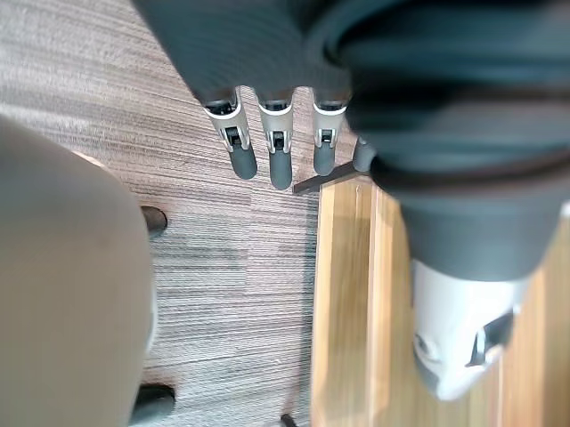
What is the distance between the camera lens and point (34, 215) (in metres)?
0.124

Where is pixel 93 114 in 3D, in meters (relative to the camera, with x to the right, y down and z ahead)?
(-0.348, -0.185, 0.468)

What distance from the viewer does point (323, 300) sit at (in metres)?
0.545

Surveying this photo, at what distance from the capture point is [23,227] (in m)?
0.118

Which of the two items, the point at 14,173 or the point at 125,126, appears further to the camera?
the point at 125,126

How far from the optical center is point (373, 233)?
0.398 metres

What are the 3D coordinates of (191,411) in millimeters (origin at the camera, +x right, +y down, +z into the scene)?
(-197, 373, 521)

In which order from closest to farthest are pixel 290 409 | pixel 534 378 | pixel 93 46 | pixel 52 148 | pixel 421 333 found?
pixel 421 333, pixel 52 148, pixel 534 378, pixel 93 46, pixel 290 409

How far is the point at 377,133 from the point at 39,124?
0.591 metres

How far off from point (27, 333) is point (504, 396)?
343 millimetres

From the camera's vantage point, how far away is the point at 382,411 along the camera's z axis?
374 millimetres

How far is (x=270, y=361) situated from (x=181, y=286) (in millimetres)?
258

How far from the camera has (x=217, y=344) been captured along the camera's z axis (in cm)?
54.5

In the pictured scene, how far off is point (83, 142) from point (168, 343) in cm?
39.1

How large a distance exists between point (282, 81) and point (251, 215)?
519mm

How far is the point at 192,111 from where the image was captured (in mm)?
538

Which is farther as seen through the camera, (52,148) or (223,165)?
(223,165)

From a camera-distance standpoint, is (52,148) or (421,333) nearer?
(421,333)

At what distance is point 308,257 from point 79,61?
22.58 inches

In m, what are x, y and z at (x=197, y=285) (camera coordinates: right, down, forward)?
(-0.189, 0.129, 0.533)

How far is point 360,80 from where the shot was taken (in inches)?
2.09

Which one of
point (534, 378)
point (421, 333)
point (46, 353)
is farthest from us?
point (534, 378)

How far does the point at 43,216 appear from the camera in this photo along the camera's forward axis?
0.128m
